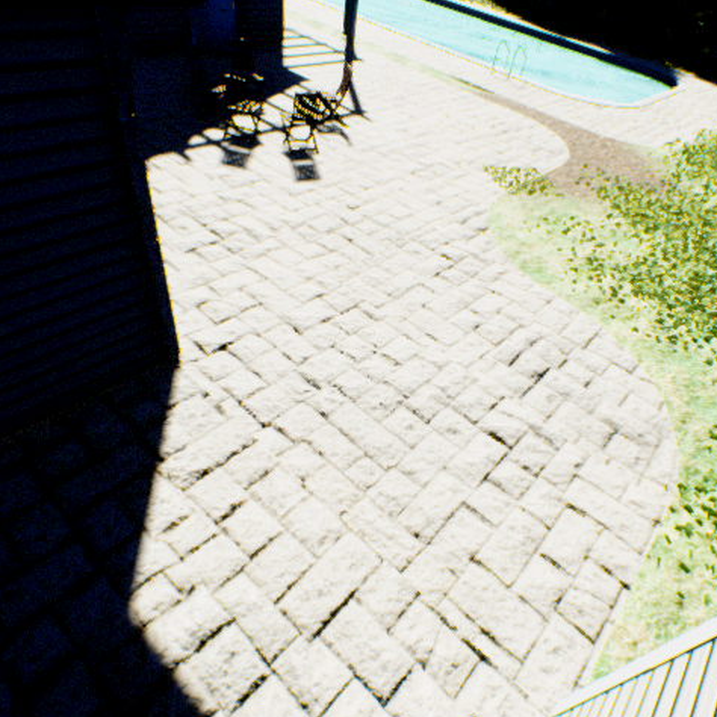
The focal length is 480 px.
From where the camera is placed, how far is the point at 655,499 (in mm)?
4821

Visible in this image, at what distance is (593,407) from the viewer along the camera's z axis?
5687mm

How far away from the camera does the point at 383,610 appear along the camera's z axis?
12.4ft

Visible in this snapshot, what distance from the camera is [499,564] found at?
13.6 feet

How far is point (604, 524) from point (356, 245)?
5170 mm

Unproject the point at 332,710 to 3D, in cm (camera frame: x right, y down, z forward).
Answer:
(-18, 242, 328)

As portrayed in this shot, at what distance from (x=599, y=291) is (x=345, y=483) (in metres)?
5.52

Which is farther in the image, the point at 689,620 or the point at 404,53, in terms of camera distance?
the point at 404,53

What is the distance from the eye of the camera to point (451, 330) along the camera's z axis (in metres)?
6.41

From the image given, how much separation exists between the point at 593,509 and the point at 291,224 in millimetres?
5895

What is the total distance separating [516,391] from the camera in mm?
5732

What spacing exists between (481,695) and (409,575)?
3.21 ft

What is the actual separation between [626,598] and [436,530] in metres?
1.75

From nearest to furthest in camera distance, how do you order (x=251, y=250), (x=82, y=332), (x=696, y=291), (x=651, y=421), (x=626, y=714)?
(x=626, y=714) < (x=82, y=332) < (x=651, y=421) < (x=251, y=250) < (x=696, y=291)

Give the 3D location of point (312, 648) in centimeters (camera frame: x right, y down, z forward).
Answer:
(-33, 214, 354)

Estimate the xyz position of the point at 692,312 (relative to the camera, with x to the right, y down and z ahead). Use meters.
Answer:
(5.33, -0.73, 7.45)

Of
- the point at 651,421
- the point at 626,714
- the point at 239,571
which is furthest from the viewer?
the point at 651,421

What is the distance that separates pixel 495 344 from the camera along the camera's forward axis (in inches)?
249

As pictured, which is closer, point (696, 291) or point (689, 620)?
point (689, 620)

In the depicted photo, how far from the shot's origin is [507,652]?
364cm

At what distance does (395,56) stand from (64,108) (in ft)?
52.1

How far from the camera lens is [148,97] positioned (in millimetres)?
10823

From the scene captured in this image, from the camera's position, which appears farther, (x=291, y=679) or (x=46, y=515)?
(x=46, y=515)
